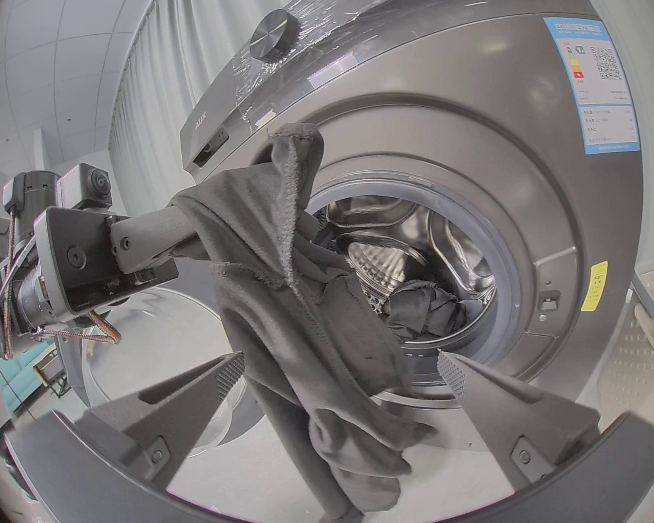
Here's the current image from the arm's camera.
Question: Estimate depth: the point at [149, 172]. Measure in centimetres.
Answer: around 162.4 centimetres

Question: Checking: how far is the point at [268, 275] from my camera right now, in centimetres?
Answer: around 10.6 centimetres

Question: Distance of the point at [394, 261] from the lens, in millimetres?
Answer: around 564 millimetres

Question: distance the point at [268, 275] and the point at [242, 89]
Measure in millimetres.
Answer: around 243 millimetres

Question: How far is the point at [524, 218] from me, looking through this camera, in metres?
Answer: around 0.133 metres

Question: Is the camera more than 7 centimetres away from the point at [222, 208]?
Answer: yes

